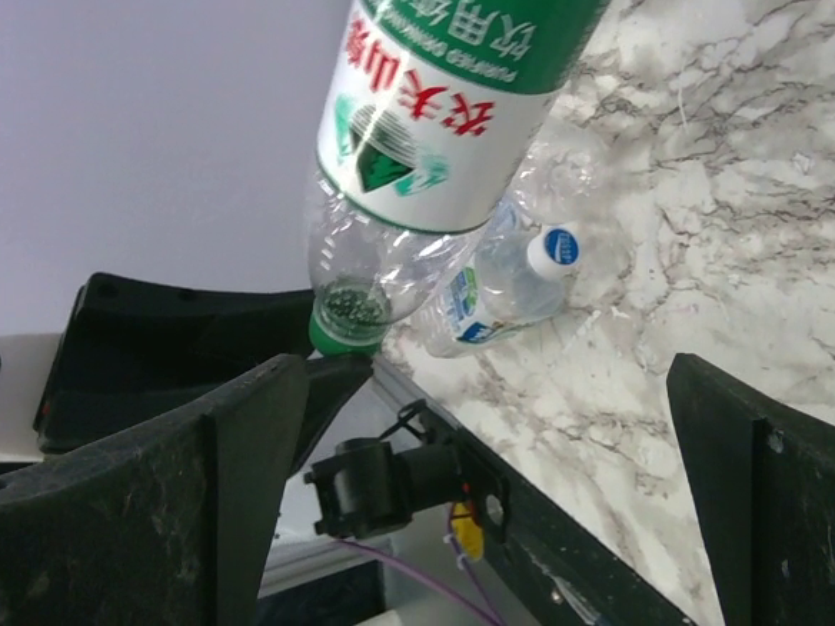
Question: Determine whether the white cap seen at 555,246 must be displaced right or left in the image frame to align with the gripper.
Answer: Left

Question: Is advancing the gripper 9 cm enough to take its fingertips past the white cap seen at 555,246? Answer yes or no.
Answer: No

Question: If the white cap seen at 555,246 stays put, does the bottle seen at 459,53 need a nudge closer to the camera or farther from the camera to meet it?
Answer: Farther

Question: The white cap seen at 555,246 remains still. In the picture, must the bottle travel down or up to get to it?
Answer: Down

